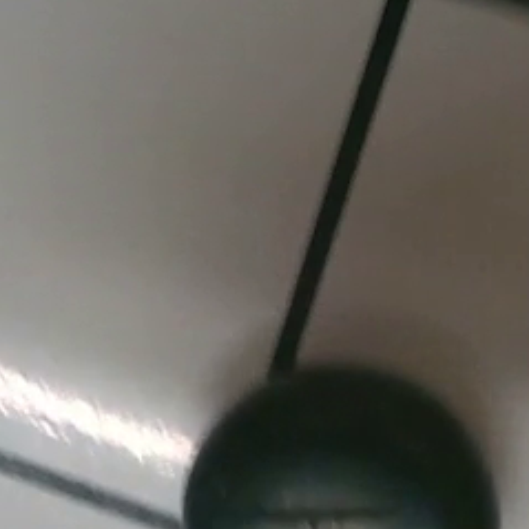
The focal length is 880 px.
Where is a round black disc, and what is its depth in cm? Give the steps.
Pixel: (341, 516)
Edges: (182, 516), (496, 516)
Apparent size = 496 - 182 = 314 px
Real size ≈ 4.8 cm
Distance from the camera = focal length * real size / apparent size = 880 * 4.8 / 314 = 13.5 cm
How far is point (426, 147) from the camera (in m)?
0.13
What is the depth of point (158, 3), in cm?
13.6
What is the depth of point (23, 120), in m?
0.14
